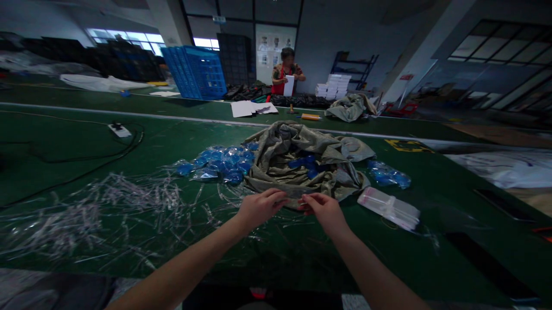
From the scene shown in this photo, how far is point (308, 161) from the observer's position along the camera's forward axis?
25.31 inches

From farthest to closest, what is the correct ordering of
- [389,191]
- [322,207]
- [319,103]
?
1. [319,103]
2. [389,191]
3. [322,207]

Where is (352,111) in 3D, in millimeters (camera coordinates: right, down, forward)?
(688, -572, 1263)

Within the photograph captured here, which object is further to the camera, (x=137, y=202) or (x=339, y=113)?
(x=339, y=113)

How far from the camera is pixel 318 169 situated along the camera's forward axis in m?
0.615

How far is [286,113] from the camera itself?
1383mm

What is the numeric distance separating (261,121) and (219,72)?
110.1 centimetres

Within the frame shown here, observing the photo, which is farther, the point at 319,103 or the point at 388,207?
the point at 319,103

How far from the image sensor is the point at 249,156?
1.967 ft

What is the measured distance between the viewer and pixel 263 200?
0.285 metres

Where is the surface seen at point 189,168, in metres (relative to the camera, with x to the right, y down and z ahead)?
(-0.388, 0.064, 0.571)

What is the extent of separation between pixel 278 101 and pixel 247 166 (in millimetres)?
1297

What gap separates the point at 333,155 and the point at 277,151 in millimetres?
264

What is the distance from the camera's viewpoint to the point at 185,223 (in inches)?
15.40

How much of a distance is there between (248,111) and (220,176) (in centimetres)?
94.6

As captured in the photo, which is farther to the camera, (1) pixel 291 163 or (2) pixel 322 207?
(1) pixel 291 163

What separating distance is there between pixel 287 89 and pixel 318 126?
3.806 feet

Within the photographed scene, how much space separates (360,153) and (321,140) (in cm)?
27.0

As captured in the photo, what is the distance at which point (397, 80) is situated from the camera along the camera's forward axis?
11.561 feet

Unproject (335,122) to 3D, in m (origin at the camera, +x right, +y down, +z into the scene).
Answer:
(0.537, -0.443, 1.296)

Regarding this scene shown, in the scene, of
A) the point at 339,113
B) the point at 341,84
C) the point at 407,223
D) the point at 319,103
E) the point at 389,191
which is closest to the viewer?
the point at 407,223

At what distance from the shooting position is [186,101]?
143.8cm

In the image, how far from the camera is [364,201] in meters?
0.474
